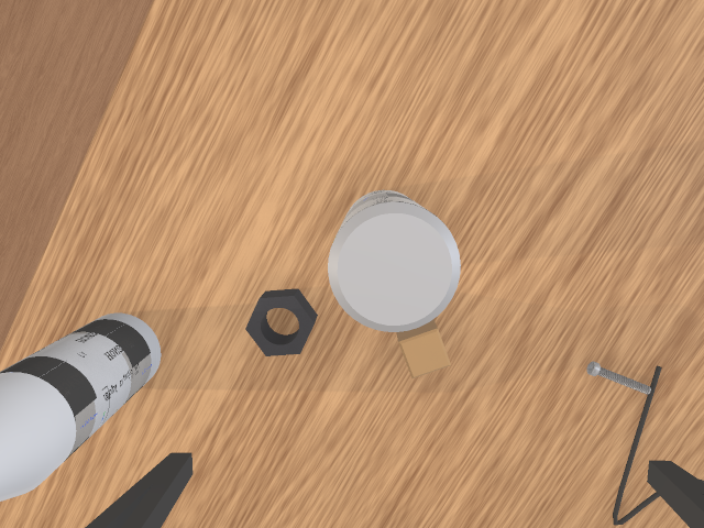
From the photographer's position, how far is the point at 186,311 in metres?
0.34

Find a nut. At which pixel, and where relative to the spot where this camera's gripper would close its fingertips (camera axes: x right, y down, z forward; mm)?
(273, 338), offset (-64, 11, 240)

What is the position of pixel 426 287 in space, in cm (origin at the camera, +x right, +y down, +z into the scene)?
(2.9, 0.9, 19.9)

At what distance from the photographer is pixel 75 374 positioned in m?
0.26

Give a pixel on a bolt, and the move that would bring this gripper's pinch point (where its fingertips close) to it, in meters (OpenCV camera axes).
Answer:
(616,377), offset (0.164, 0.039, 0.242)

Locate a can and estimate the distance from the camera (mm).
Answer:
(393, 263), 198 mm

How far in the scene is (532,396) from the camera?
1.140 ft

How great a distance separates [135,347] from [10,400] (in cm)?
9.7

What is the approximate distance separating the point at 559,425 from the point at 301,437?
18.0 cm

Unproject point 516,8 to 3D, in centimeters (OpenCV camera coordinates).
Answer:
(9.9, -15.4, 30.4)

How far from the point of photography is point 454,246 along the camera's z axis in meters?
0.20

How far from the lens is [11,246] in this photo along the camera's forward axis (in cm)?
129.2

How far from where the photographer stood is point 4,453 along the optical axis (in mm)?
213

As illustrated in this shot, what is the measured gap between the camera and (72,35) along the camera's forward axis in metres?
1.20

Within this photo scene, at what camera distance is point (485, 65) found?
0.31m

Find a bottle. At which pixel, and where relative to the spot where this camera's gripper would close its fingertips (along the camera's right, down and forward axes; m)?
[23, 421], offset (-0.155, 0.031, 0.130)

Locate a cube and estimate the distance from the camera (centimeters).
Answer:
[424,350], 31.7 centimeters

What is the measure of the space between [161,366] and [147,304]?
0.04 m

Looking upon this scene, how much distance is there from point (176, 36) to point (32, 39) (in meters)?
1.16
